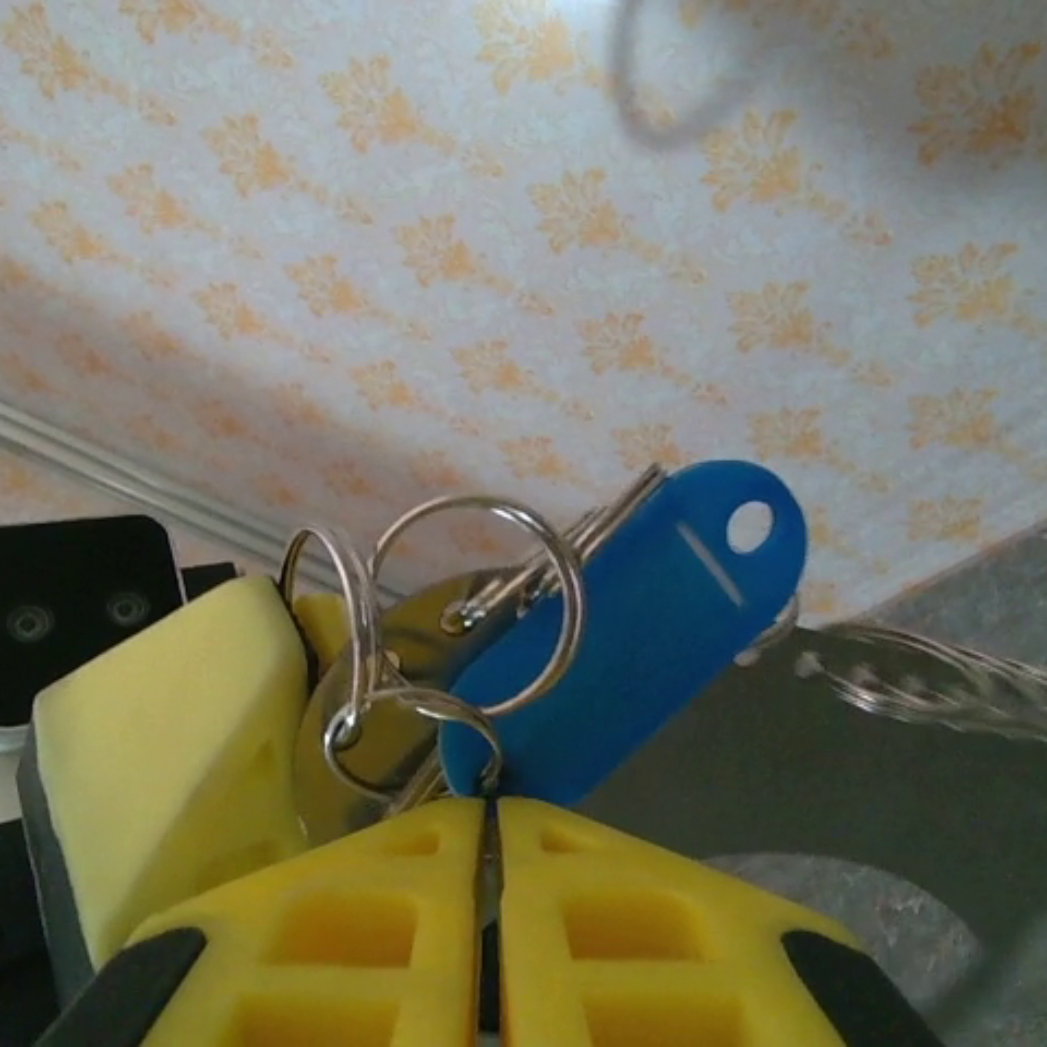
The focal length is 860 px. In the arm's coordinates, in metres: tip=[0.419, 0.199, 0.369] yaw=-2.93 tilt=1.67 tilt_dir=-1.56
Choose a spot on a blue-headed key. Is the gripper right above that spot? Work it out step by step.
Blue-headed key: at (679, 600)
Where the gripper would land: (494, 837)
Gap right in the picture ≈ 0.030 m
Gap up in the picture ≈ 0.012 m
Picture right, in the arm's axes = (cos(yaw), sin(yaw)) = (cos(-2.93), sin(-2.93)) = (-0.978, -0.210)
Picture up, in the arm's axes = (-sin(yaw), cos(yaw)) = (0.210, -0.978)
Move = gap right × picture right + gap up × picture up = 0.030 × (-0.978, -0.210) + 0.012 × (0.210, -0.978) = (-0.027, -0.018) m
Goal = tip + move = (0.419, 0.199) + (-0.027, -0.018) = (0.392, 0.181) m
Length of the move = √((-0.027)² + (-0.018)²) = 0.032 m
Lined up (within 0.02 m)? 0.032 ≥ 0.02, so no
